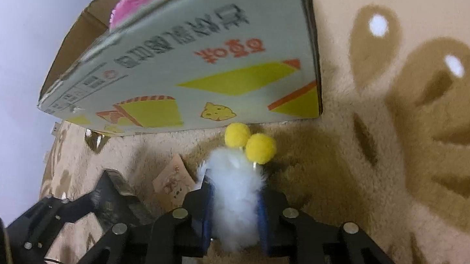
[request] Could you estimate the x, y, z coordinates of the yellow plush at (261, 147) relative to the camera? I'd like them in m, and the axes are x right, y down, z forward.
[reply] 0.015, 0.012, 0.110
